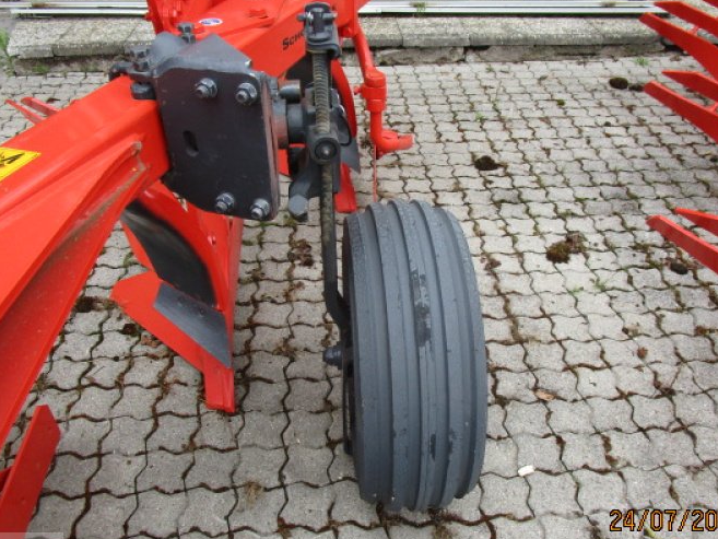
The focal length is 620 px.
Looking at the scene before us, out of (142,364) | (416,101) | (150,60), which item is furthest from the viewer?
(416,101)

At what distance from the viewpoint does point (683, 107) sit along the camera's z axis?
2998 mm

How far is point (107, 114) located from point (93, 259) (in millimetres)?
332

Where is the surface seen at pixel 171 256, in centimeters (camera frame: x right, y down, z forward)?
(-56, -4, 185)

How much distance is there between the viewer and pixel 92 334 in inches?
94.6

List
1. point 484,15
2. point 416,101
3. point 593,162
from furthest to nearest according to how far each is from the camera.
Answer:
point 484,15, point 416,101, point 593,162

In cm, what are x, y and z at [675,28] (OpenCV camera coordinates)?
(175, -133, 343)

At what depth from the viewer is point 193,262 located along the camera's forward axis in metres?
1.82

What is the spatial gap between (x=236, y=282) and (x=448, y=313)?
1309 millimetres

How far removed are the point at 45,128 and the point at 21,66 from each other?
12.6 feet

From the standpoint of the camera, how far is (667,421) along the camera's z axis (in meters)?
2.05

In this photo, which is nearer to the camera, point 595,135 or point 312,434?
point 312,434

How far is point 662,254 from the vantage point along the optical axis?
2765mm

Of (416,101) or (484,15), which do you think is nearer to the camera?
(416,101)

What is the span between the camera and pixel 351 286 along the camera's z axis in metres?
1.44

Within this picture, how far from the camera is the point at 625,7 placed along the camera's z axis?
480cm

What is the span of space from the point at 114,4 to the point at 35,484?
402cm

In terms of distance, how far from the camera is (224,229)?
2324 millimetres

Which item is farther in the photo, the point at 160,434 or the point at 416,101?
the point at 416,101

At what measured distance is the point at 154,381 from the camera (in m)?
2.20

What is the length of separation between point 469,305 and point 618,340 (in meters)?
1.23

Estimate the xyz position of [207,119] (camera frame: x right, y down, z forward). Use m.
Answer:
(-0.29, -0.29, 1.20)

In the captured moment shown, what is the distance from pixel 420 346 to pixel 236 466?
2.87 ft
